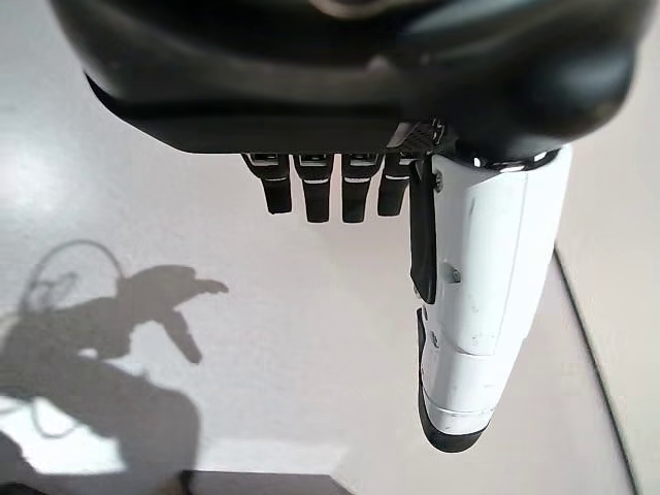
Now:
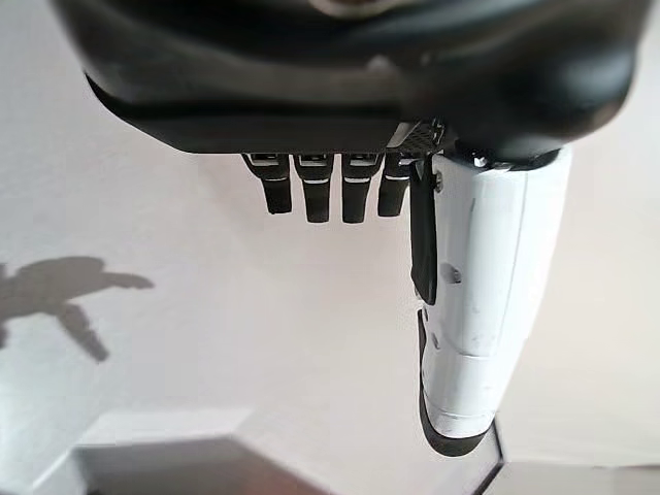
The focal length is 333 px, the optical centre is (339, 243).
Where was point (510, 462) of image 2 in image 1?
out of view
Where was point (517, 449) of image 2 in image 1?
out of view
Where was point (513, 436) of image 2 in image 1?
out of view
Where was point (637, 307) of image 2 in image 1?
out of view
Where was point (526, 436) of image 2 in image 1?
out of view
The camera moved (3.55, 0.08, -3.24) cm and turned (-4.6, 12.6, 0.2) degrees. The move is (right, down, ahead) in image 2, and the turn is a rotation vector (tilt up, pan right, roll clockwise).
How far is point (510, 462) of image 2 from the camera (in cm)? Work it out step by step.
Same point in image 1: out of view, so can't triangulate
Depth by eye ≈ 165.4 cm
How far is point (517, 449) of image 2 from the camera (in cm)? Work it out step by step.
Same point in image 1: out of view, so can't triangulate
Depth by eye ≈ 162.1 cm
